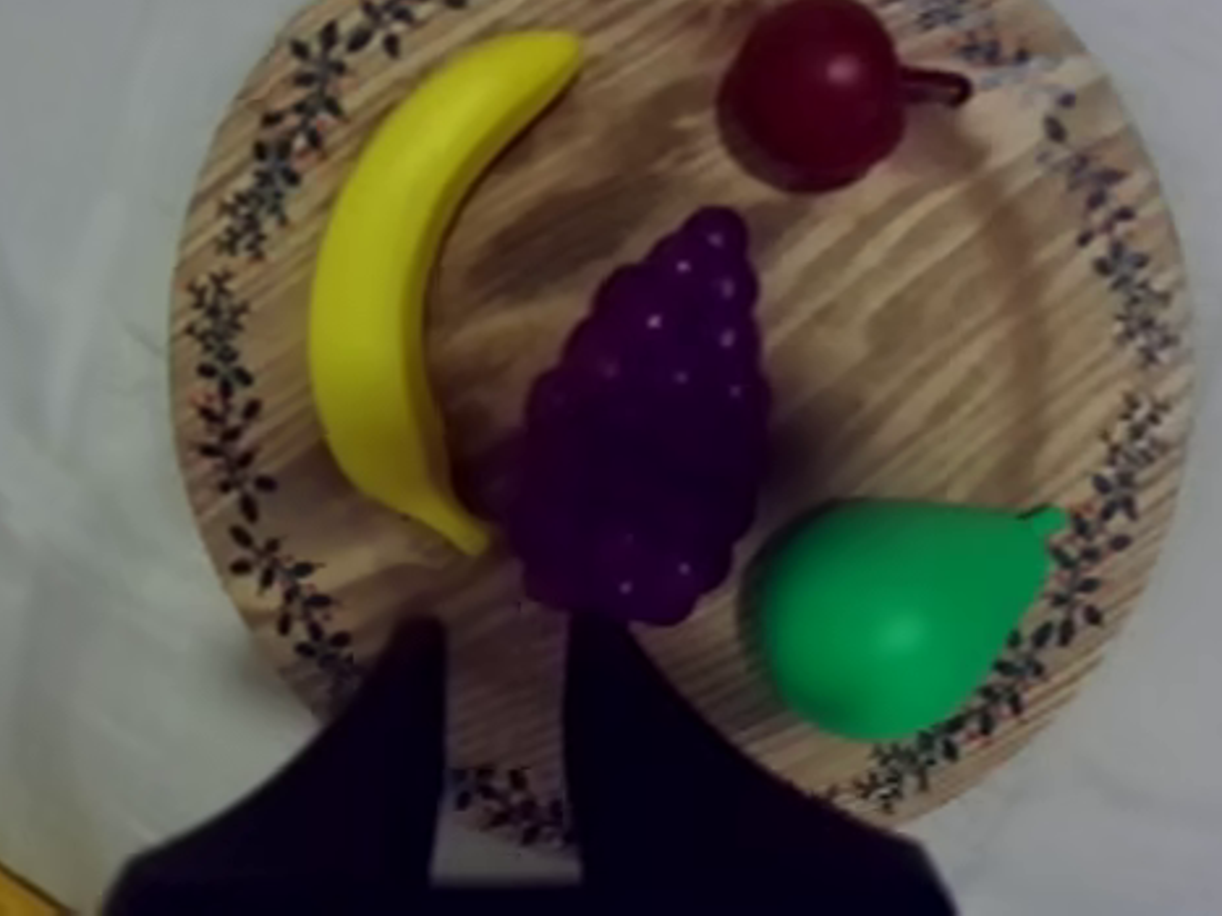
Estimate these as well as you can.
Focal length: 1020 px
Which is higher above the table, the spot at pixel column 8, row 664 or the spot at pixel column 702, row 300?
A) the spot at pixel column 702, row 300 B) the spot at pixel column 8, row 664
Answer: A)
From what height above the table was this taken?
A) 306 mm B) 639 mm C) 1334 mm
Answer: A)
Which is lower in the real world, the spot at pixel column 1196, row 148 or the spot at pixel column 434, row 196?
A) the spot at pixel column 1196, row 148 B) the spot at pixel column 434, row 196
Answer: A)
